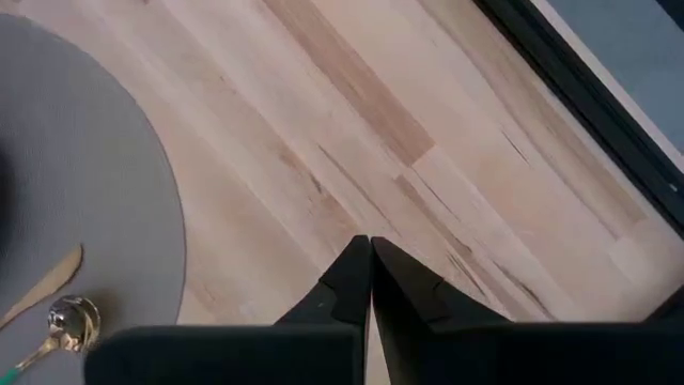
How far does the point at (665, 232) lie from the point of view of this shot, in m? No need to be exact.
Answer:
0.27 m
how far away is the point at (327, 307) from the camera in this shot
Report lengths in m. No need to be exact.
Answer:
0.06 m
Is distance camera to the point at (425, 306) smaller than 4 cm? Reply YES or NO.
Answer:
NO
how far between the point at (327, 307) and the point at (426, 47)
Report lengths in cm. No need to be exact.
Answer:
26 cm
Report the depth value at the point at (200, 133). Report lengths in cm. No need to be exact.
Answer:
27 cm
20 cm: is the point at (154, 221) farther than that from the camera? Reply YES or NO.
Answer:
YES
